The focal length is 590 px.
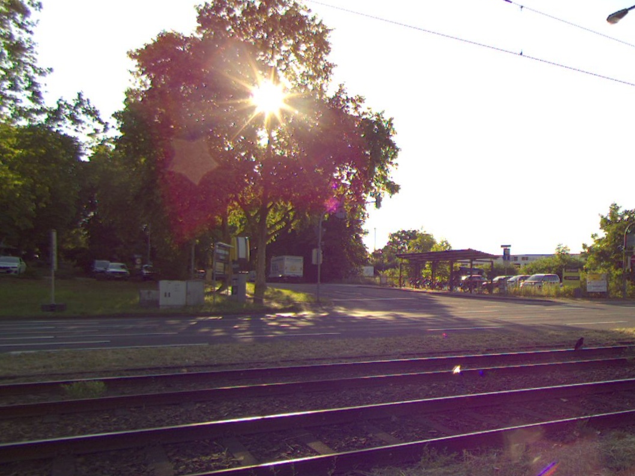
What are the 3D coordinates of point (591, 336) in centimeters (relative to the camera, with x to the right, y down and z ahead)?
(663, 228, 1349)

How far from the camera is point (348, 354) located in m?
10.9

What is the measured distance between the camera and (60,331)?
1662 cm

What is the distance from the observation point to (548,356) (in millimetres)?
11277

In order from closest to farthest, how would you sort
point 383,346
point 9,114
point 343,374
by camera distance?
point 343,374, point 383,346, point 9,114

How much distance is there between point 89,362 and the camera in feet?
31.7

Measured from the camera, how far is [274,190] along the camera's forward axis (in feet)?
129

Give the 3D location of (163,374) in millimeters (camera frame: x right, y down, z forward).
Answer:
(-2214, 1929, 8976)

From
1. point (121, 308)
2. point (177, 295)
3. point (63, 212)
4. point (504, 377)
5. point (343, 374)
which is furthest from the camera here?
point (63, 212)

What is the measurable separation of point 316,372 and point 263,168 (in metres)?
30.5

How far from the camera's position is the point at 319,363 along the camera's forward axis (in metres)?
9.90

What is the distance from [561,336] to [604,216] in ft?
124

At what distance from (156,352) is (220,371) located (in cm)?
160

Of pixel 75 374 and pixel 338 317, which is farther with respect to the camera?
pixel 338 317

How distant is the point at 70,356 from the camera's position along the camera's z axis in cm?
987

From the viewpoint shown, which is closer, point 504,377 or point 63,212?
point 504,377

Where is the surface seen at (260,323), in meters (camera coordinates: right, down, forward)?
(-1.79, 2.65, 19.46)

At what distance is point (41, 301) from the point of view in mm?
25436

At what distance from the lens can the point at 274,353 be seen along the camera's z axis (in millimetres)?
10611

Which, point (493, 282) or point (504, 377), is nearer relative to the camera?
point (504, 377)

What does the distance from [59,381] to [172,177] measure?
22.6 metres

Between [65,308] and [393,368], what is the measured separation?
19.2 meters

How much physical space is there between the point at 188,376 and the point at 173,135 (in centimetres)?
2512
